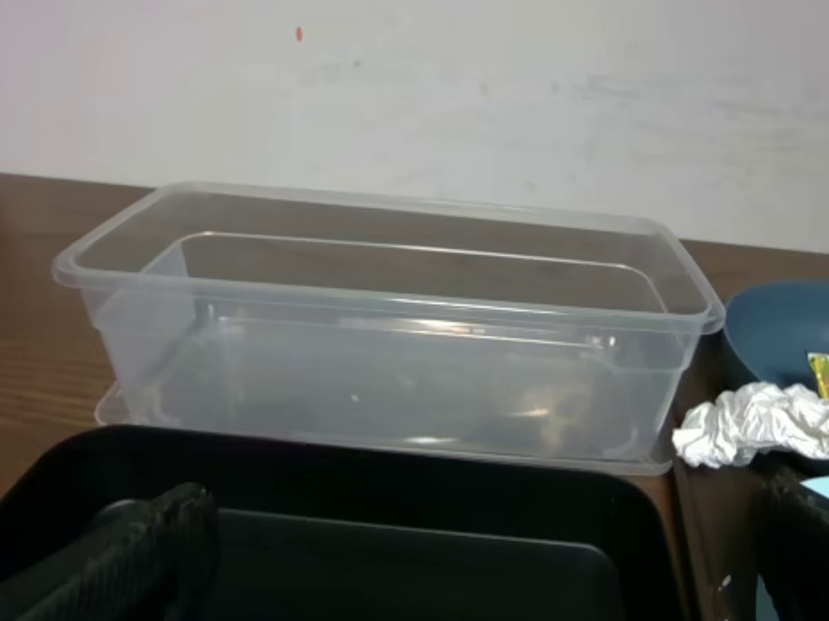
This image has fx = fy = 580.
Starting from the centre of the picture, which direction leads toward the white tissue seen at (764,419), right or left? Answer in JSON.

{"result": "right"}

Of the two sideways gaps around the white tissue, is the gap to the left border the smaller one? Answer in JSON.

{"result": "no"}

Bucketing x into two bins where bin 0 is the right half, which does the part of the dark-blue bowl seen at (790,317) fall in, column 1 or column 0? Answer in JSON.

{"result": "column 0"}

